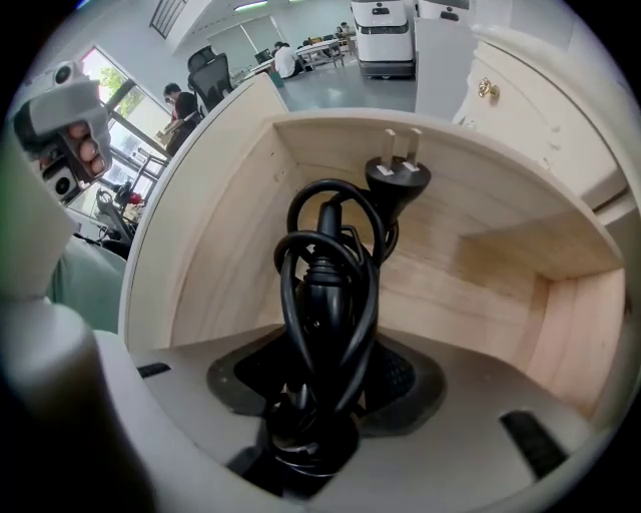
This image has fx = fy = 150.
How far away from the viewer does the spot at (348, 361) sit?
Roughly 75 millimetres
